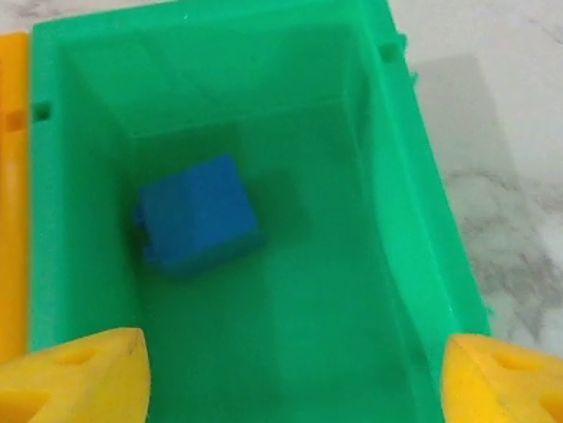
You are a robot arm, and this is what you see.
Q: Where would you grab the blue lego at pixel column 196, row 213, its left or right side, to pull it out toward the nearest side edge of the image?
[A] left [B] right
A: A
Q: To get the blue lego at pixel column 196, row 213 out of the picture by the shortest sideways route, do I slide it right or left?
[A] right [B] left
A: B
